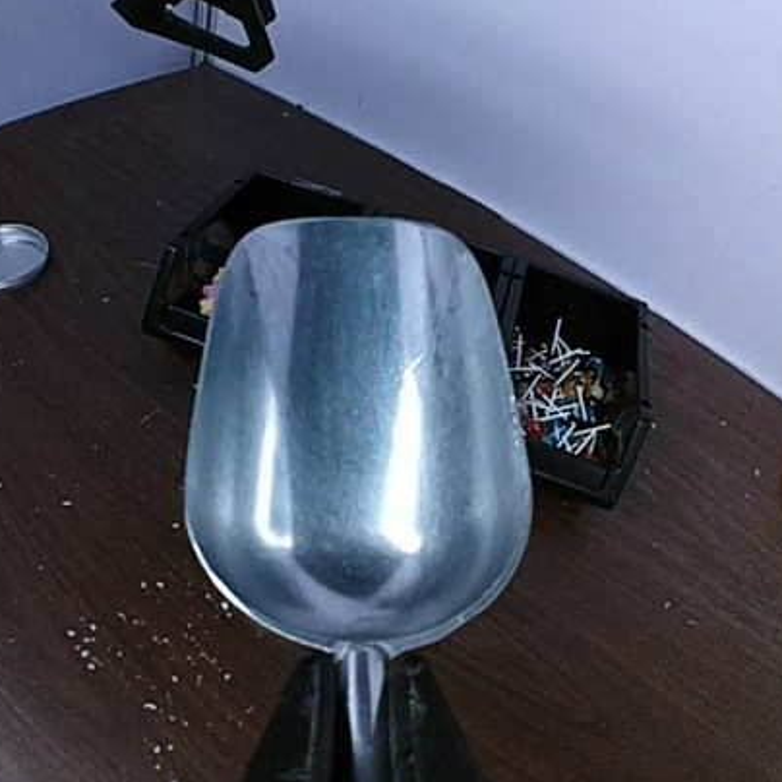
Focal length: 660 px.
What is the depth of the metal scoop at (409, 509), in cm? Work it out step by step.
Real size ~ 5.7 cm
Opposite edges: (186, 509), (531, 509)
Size in the image = 531 - 186 = 345 px
Depth = focal length * real size / size in the image = 660 * 5.7 / 345 = 10.9 cm
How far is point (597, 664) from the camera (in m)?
0.36
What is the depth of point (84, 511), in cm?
38.0
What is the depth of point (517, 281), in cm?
49.7
